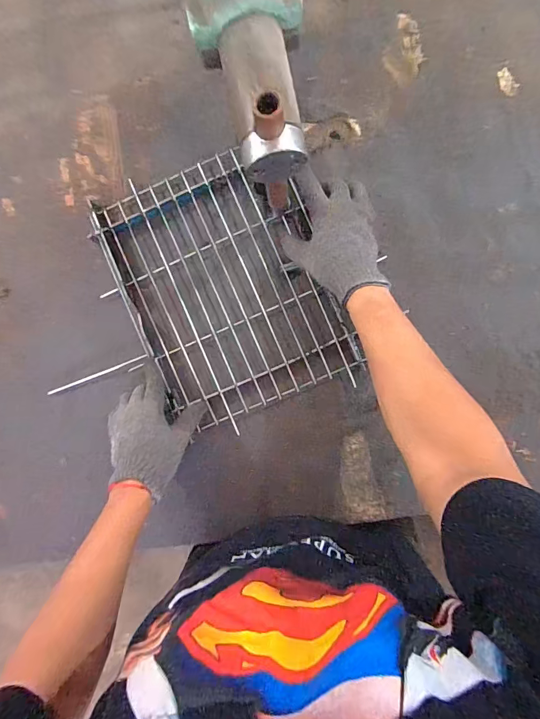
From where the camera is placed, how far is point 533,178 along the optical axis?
1.790ft

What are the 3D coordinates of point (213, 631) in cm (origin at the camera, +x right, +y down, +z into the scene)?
(-3.9, 18.8, 27.4)

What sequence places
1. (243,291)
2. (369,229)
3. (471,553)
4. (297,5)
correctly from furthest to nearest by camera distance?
(243,291)
(369,229)
(297,5)
(471,553)

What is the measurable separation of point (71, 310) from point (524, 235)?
2.141ft

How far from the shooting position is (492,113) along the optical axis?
1.801ft

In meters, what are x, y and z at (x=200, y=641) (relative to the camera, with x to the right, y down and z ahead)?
(-0.047, 0.189, 0.265)

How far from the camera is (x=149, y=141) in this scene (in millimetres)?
577

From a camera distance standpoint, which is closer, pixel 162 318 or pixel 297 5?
pixel 297 5

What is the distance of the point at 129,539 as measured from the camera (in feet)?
1.470

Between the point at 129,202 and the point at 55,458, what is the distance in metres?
0.389

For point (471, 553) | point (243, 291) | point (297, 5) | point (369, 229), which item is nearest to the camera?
point (471, 553)

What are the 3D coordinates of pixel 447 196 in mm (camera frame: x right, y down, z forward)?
(247, -228, 553)

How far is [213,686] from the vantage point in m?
0.228

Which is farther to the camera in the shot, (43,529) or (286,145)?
(43,529)

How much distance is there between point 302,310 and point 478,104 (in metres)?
0.376

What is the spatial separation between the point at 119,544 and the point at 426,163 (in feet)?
2.053

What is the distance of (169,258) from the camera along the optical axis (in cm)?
57.1

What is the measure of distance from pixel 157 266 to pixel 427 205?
0.391 m

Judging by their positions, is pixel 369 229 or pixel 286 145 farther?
pixel 369 229

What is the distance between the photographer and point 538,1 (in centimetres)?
54.1

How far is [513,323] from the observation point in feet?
1.790

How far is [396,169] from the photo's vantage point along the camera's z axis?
0.559 meters

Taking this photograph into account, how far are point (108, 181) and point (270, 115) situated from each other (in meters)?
0.361
